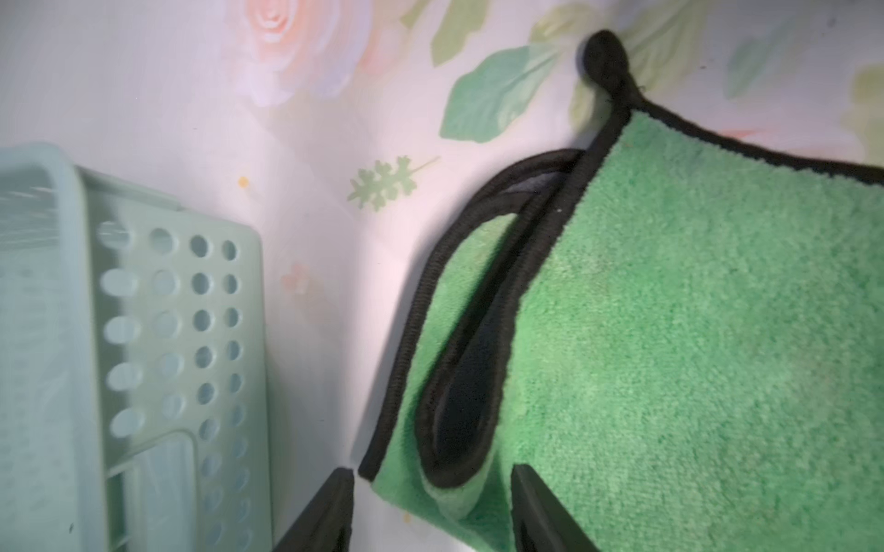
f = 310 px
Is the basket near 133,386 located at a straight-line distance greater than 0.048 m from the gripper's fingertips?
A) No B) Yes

B

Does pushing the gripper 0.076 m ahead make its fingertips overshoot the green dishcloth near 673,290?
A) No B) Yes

B

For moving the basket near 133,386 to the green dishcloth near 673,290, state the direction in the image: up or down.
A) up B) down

A

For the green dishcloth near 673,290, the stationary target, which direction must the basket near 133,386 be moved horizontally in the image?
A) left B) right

B

